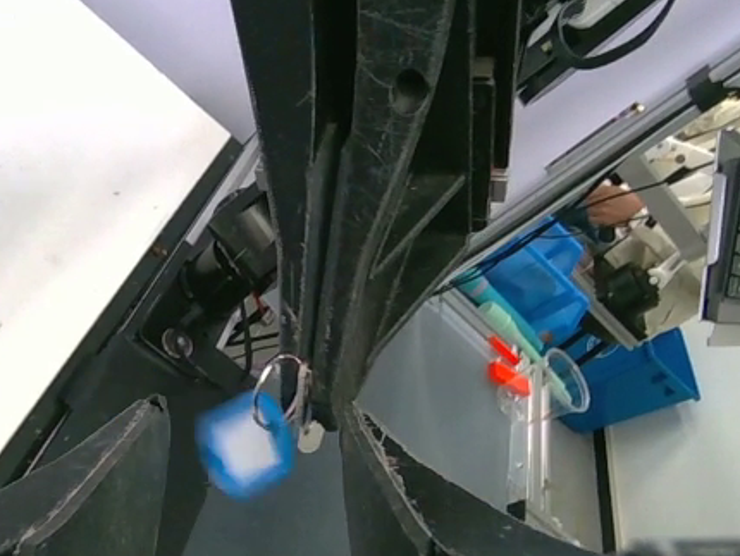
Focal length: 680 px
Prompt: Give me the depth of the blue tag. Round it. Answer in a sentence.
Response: The blue tag lies at roughly 16 cm from the camera.

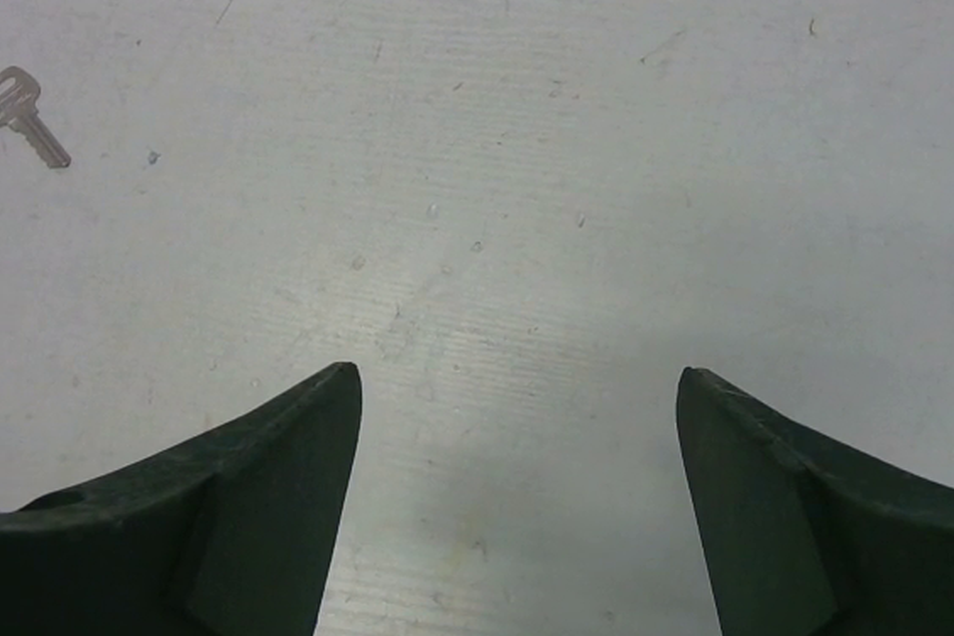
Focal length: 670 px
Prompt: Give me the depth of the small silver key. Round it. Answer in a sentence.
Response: The small silver key lies at roughly 26 cm from the camera.

